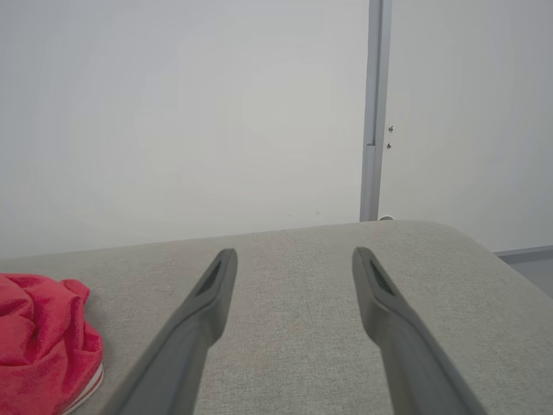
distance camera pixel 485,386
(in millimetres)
approx. 211 millimeters
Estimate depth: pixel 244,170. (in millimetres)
approx. 611 millimeters
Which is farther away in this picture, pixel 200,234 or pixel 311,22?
pixel 200,234
